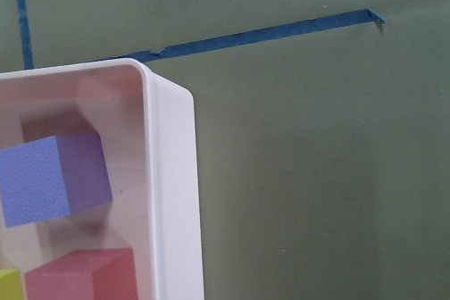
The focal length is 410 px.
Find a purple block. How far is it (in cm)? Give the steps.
Position in the image: (52, 177)
Edge pixels: (44, 138), (59, 216)
Apparent size = √((59 − 44)² + (216 − 138)²) = 79 px
Actual size ≈ 6.0 cm
Depth = focal length × actual size / apparent size = 410 × 6.0 / 79 = 31.1 cm
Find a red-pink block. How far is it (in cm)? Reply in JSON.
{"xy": [81, 294], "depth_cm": 30.8}
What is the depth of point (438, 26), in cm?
30.1
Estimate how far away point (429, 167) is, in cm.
30.4
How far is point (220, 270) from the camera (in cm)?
34.5
